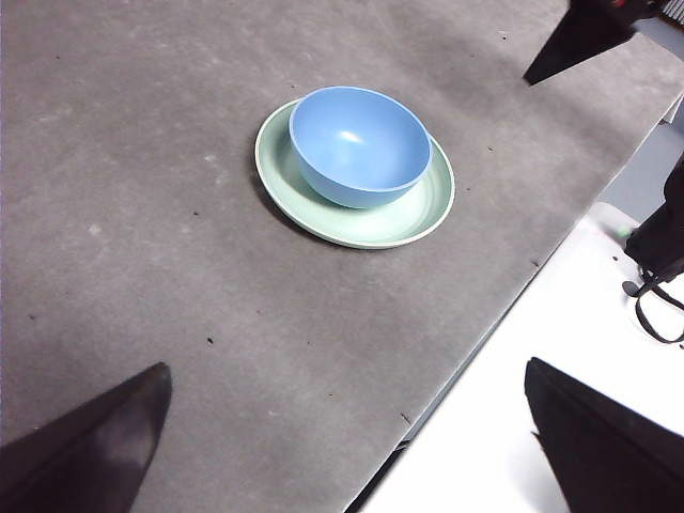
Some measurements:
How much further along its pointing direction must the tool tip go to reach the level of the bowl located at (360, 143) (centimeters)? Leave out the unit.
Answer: 42.1
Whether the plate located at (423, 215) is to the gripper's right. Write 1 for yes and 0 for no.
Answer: 1
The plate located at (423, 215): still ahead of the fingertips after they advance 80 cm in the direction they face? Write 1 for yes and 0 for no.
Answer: 0
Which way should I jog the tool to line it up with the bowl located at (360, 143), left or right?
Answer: right
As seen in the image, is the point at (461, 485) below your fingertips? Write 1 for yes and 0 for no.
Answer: 1
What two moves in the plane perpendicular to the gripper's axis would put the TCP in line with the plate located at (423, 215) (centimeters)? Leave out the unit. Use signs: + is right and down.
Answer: (7.2, 5.9)
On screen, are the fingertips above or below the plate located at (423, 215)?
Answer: below
